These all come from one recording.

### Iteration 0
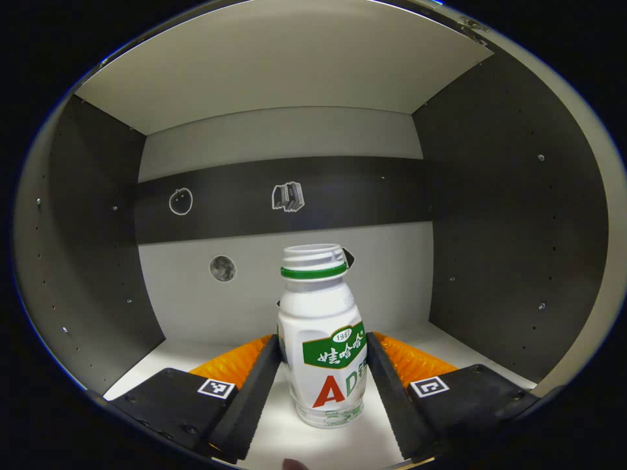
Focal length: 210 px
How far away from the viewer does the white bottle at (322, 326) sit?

0.102 m


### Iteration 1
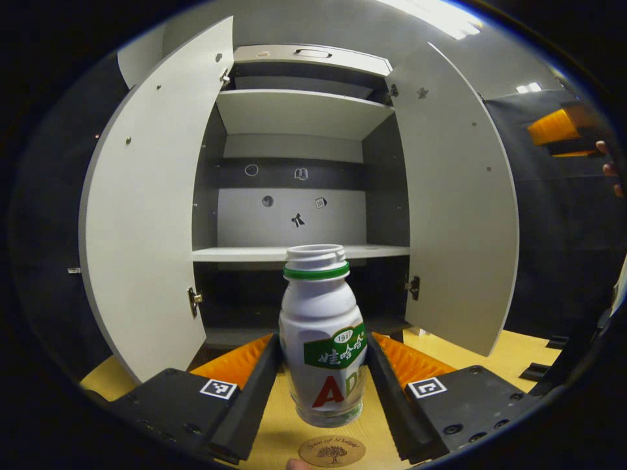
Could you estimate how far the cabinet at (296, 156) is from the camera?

0.676 m

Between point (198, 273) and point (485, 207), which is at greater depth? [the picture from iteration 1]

point (198, 273)


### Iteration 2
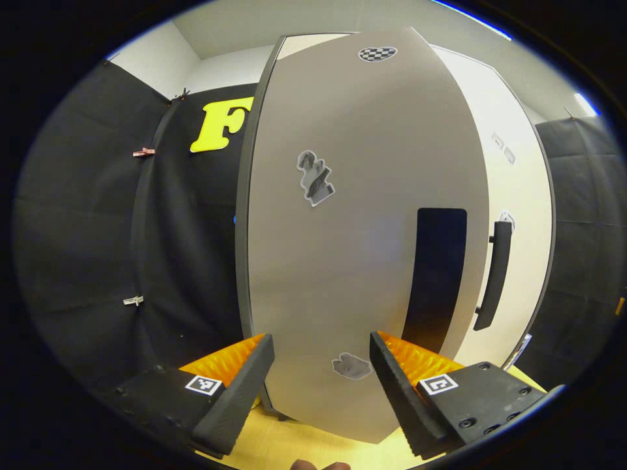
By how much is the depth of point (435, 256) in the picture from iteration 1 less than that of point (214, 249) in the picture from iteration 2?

0.410 m

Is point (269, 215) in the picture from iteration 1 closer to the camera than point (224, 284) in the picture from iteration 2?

yes

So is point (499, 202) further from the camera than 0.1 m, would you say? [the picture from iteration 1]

yes

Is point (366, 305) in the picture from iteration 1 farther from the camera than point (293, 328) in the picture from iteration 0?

yes

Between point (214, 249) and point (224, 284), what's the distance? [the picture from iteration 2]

0.168 m

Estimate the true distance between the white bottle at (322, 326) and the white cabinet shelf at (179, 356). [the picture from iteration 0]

0.318 m

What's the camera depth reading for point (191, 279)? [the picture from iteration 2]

0.766 m

